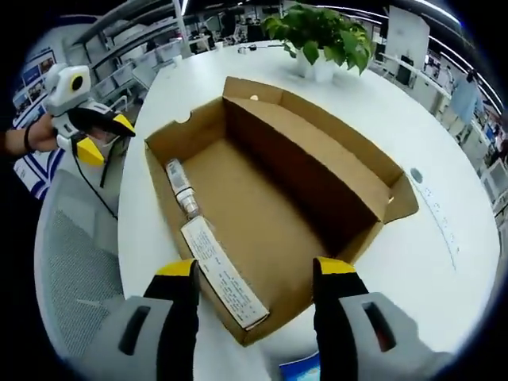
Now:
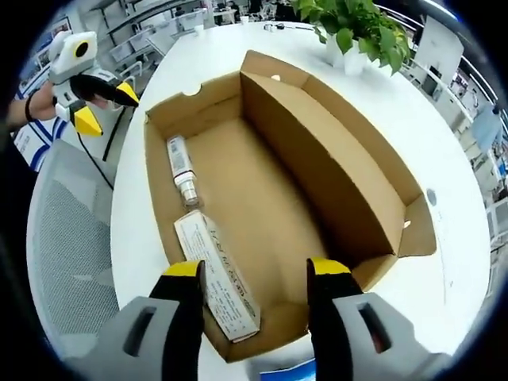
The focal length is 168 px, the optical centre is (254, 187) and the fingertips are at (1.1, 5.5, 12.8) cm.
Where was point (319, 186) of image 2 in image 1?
[304, 182]
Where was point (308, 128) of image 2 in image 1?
[289, 137]
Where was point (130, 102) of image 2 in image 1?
[126, 132]
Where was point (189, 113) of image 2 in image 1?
[183, 138]
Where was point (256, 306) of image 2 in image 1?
[262, 293]
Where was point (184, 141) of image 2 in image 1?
[181, 163]
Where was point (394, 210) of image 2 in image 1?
[378, 192]
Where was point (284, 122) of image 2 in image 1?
[267, 136]
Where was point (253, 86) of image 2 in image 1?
[236, 109]
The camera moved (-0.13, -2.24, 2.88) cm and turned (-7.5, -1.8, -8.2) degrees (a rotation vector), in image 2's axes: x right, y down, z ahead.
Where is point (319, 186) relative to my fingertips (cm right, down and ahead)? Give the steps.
Match in image 1: (304, 182)
Lens distortion: small
With the camera's turn undone = (304, 182) rotated by (7.5, 1.8, 8.2) degrees = (312, 167)
Parallax in y = 167 − 186 = -19 px
Pixels from centre = 167 − 187 = -20 px
Depth = (focal length × move down − pixels from centre × move ahead) / parallax = (168 × (-2.24) − (-20) × 2.88) / (-19) = (-376.32 − (-57.6)) / (-19) = -318.72 / (-19) = 16.8 cm
Right of the camera ≈ 6.8 cm
Down from the camera ≈ -0.1 cm
Offset = (right, down, depth) − fingertips = (6.8, -0.1, 16.8) − (1.1, 5.5, 12.8) = (5.7, -5.6, 4.0) cm
Between the fingers? no
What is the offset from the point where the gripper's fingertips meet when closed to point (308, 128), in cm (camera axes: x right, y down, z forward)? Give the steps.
Match in image 1: (289, 137)
Lens distortion: too large to triangulate
Depth by eye ≈ 14.4 cm
Right of the camera ≈ 5.0 cm
Down from the camera ≈ -5.5 cm
Offset = (right, down, depth) − fingertips = (5.0, -5.5, 14.4) − (1.1, 5.5, 12.8) = (3.9, -11.0, 1.6) cm
Between the fingers? no
